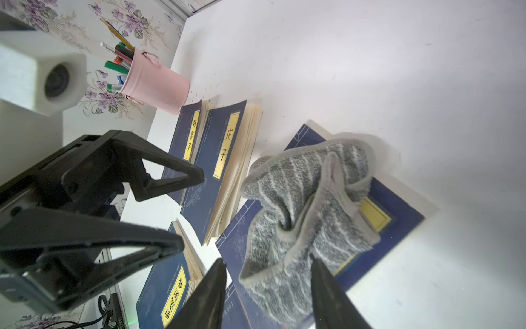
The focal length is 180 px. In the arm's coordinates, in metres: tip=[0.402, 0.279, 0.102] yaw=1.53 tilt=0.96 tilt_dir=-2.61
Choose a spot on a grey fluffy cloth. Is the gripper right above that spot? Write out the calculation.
Grey fluffy cloth: pixel (309, 185)
Going straight down, the gripper lands at: (313, 254)
Error right in the image ≈ 0.000 m
Error up in the image ≈ 0.050 m
Image right, in the arm's axes = (cos(yaw), sin(yaw)) = (cos(1.53), sin(1.53)) = (0.041, 0.999)
Image up, in the arm's axes = (-sin(yaw), cos(yaw)) = (-0.999, 0.041)
Move = error right * image right + error up * image up = 0.000 * (0.041, 0.999) + 0.050 * (-0.999, 0.041) = (-0.050, 0.002) m
Goal = tip + move = (0.402, 0.279) + (-0.050, 0.002) = (0.352, 0.281) m
Length of the move = sqrt((-0.050)^2 + 0.002^2) = 0.050 m
Lined up (within 0.02 m)? 0.050 >= 0.02, so no
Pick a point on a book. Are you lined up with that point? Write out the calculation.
Book: pixel (209, 206)
Going straight down, the gripper lands at: (313, 254)
Error right in the image ≈ -0.154 m
Error up in the image ≈ 0.042 m
Image right, in the arm's axes = (cos(yaw), sin(yaw)) = (cos(1.53), sin(1.53)) = (0.041, 0.999)
Image up, in the arm's axes = (-sin(yaw), cos(yaw)) = (-0.999, 0.041)
Move = error right * image right + error up * image up = -0.154 * (0.041, 0.999) + 0.042 * (-0.999, 0.041) = (-0.048, -0.152) m
Goal = tip + move = (0.402, 0.279) + (-0.048, -0.152) = (0.354, 0.127) m
Length of the move = sqrt((-0.048)^2 + (-0.152)^2) = 0.159 m
Lined up (within 0.02 m)? 0.159 >= 0.02, so no
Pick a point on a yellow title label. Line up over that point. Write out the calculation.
Yellow title label: pixel (234, 117)
Going straight down, the gripper lands at: (313, 254)
Error right in the image ≈ -0.113 m
Error up in the image ≈ 0.158 m
Image right, in the arm's axes = (cos(yaw), sin(yaw)) = (cos(1.53), sin(1.53)) = (0.041, 0.999)
Image up, in the arm's axes = (-sin(yaw), cos(yaw)) = (-0.999, 0.041)
Move = error right * image right + error up * image up = -0.113 * (0.041, 0.999) + 0.158 * (-0.999, 0.041) = (-0.162, -0.106) m
Goal = tip + move = (0.402, 0.279) + (-0.162, -0.106) = (0.240, 0.173) m
Length of the move = sqrt((-0.162)^2 + (-0.106)^2) = 0.194 m
Lined up to begin with (within 0.02 m)? 0.194 >= 0.02, so no
